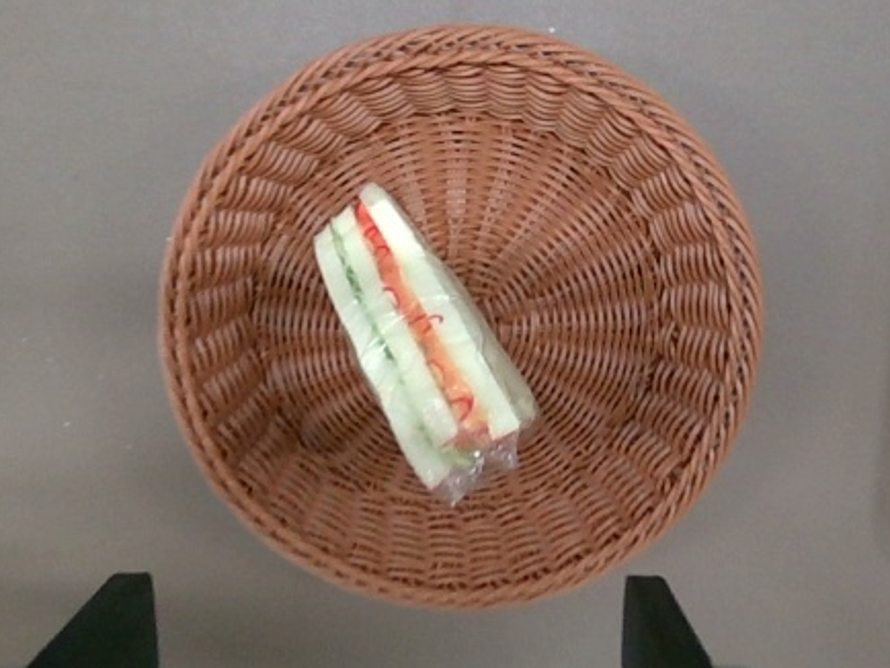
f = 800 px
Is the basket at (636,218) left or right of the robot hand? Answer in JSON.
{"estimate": "right"}
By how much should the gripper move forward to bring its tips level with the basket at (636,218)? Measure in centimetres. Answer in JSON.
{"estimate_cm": 26.6}
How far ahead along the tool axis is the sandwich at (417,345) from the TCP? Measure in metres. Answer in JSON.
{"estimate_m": 0.185}
